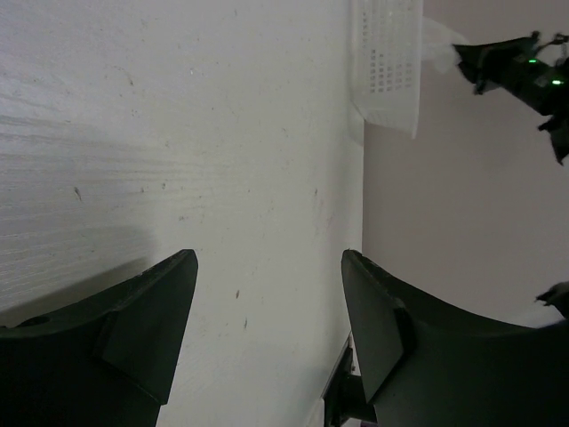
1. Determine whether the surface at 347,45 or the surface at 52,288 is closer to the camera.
the surface at 52,288
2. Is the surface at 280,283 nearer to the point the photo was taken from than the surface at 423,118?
yes
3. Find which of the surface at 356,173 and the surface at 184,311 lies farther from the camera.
the surface at 356,173
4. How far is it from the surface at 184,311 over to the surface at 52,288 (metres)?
~0.044 meters
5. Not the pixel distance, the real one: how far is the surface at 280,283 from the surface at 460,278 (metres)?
~0.590 meters
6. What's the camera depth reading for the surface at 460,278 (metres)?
~0.740 meters
